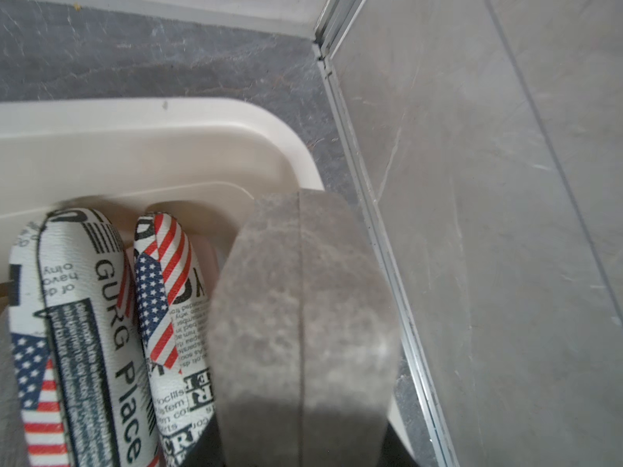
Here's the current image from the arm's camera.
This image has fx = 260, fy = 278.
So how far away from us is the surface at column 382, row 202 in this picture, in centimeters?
42.8 centimeters
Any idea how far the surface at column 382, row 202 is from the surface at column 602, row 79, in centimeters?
25.5 centimeters
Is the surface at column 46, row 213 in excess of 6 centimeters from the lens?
Yes
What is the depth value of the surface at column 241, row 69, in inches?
13.2 inches
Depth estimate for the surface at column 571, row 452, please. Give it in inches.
10.5 inches
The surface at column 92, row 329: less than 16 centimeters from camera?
Yes
